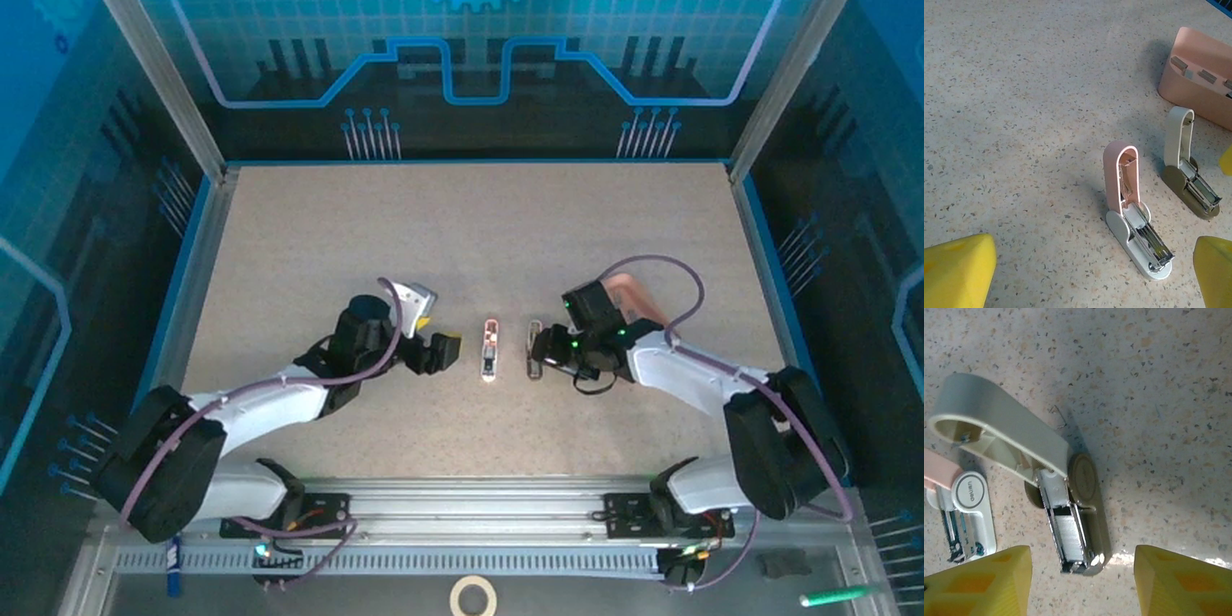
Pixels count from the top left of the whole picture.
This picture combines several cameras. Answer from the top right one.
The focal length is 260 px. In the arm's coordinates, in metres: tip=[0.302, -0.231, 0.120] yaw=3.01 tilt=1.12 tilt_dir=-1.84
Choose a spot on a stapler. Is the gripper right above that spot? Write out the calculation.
Stapler: pixel (1138, 225)
Where the gripper would land: (1051, 292)
Gap right in the image ≈ 0.061 m
Gap up in the image ≈ 0.047 m
Image right, in the arm's axes = (cos(yaw), sin(yaw)) = (cos(3.01), sin(3.01)) = (-0.991, 0.131)
Image up, in the arm's axes = (-sin(yaw), cos(yaw)) = (-0.131, -0.991)
Move = gap right × image right + gap up × image up = 0.061 × (-0.991, 0.131) + 0.047 × (-0.131, -0.991) = (-0.067, -0.039) m
New position = tip + move = (0.302, -0.231) + (-0.067, -0.039) = (0.235, -0.270) m
Length of the move = √((-0.067)² + (-0.039)²) = 0.078 m
Lined up (within 0.02 m)? 0.078 ≥ 0.02, so no
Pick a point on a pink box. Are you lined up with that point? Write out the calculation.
Pink box: pixel (1218, 97)
Where the gripper would land: (1051, 292)
Gap right in the image ≈ 0.168 m
Gap up in the image ≈ 0.205 m
Image right, in the arm's axes = (cos(yaw), sin(yaw)) = (cos(3.01), sin(3.01)) = (-0.991, 0.131)
Image up, in the arm's axes = (-sin(yaw), cos(yaw)) = (-0.131, -0.991)
Move = gap right × image right + gap up × image up = 0.168 × (-0.991, 0.131) + 0.205 × (-0.131, -0.991) = (-0.193, -0.181) m
New position = tip + move = (0.302, -0.231) + (-0.193, -0.181) = (0.109, -0.412) m
Length of the move = √((-0.193)² + (-0.181)²) = 0.265 m
Lined up (within 0.02 m)? 0.265 ≥ 0.02, so no
